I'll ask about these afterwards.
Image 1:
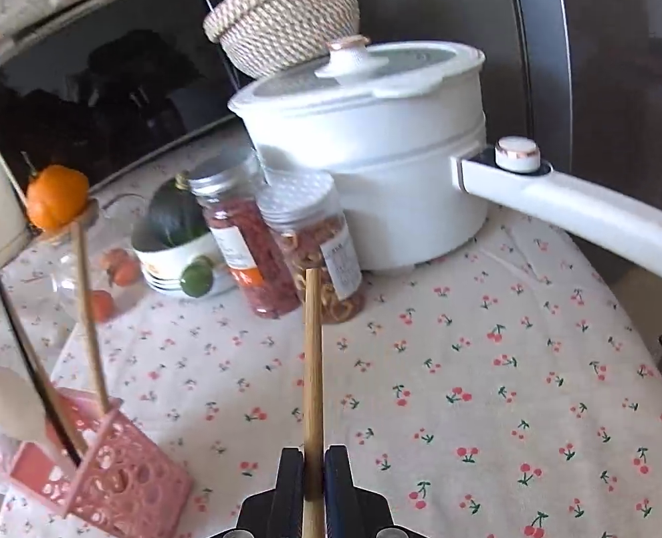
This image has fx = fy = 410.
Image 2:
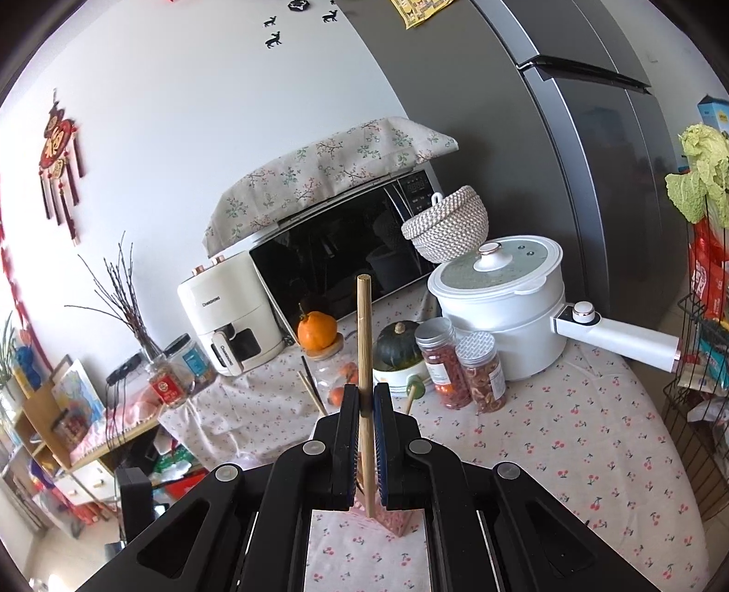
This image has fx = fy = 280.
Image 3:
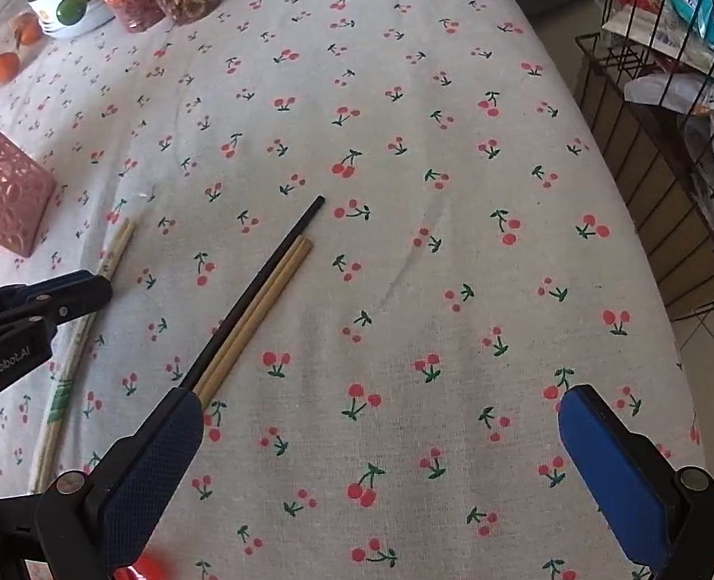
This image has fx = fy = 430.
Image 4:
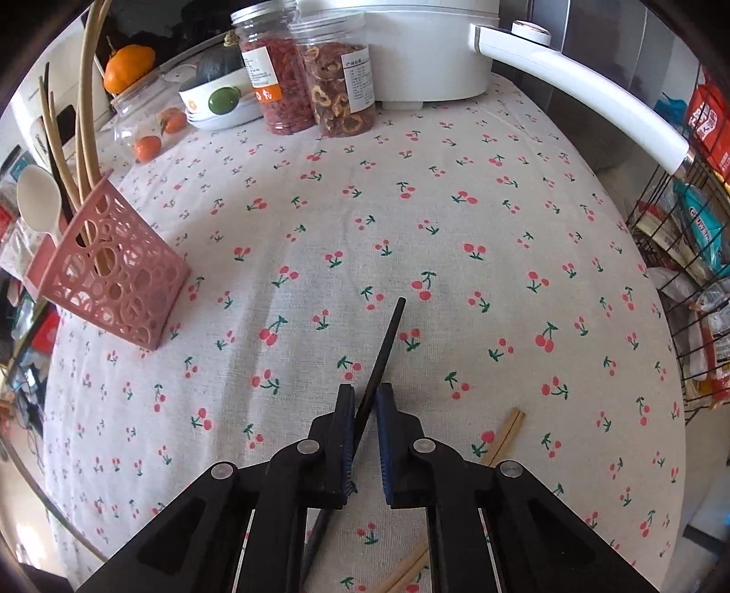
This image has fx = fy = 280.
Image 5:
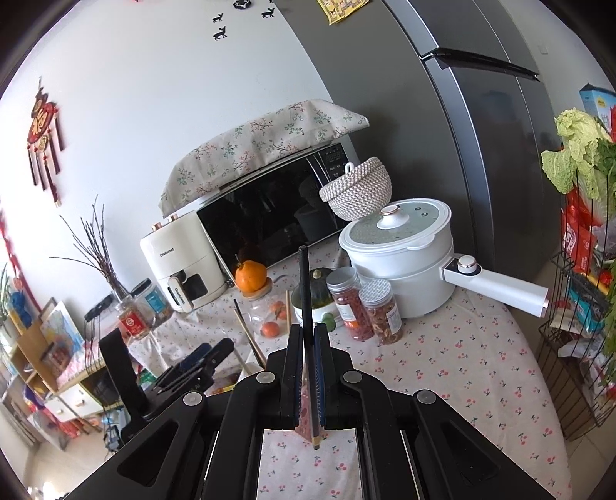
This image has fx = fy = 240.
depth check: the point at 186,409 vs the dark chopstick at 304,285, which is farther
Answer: The dark chopstick at 304,285.
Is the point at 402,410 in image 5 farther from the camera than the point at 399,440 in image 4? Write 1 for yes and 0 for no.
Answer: 0
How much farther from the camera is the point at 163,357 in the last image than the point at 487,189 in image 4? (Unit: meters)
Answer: 0.514 m.
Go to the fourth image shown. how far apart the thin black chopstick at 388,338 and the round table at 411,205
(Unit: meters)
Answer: 0.093 m.
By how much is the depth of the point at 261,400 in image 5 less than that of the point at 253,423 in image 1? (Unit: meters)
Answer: 0.220 m.
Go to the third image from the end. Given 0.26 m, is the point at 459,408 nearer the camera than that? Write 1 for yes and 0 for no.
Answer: 1
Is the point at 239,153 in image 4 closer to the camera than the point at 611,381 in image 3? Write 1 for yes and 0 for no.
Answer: 0
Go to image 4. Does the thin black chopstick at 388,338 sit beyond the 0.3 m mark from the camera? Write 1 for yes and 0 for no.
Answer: 0
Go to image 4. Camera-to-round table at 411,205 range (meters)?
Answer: 0.173 m.
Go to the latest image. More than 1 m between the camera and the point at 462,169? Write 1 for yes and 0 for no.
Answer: 0
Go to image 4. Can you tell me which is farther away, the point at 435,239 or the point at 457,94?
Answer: The point at 457,94.
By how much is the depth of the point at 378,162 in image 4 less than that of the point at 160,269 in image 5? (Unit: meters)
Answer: 0.451 m.
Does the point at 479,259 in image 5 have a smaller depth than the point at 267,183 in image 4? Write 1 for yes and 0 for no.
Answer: 0
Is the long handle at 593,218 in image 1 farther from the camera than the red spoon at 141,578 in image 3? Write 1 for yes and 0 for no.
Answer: 1
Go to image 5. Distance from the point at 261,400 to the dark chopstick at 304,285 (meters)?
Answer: 0.068 m.
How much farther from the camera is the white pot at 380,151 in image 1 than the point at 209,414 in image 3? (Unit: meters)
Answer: 0.114 m.
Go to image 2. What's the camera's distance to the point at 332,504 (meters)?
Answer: 0.059 m.
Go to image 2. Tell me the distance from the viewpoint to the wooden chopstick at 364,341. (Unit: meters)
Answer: 0.126 m.
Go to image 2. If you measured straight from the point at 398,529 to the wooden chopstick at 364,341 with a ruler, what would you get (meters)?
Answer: 0.293 m.
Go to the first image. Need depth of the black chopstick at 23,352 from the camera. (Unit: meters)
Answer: 0.204 m.
